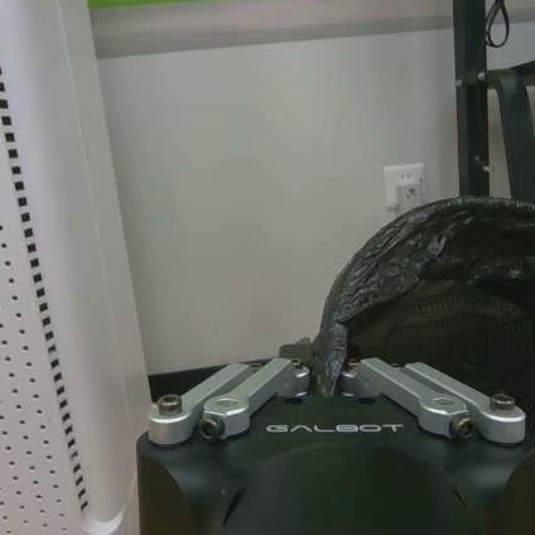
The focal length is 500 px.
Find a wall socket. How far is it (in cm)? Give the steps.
Location: (405, 193)
Endpoints: (384, 189), (422, 187)
Apparent span = sqrt((422 - 384)**2 + (189 - 187)**2) = 38 px
Physical span ~ 7.5 cm
Distance from the camera = focal length * physical span / apparent span = 500 * 7.5 / 38 = 98.7 cm
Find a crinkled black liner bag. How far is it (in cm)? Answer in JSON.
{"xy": [511, 295], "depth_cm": 28.5}
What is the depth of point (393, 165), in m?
1.007
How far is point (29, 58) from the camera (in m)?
0.431
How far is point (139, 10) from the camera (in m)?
0.899
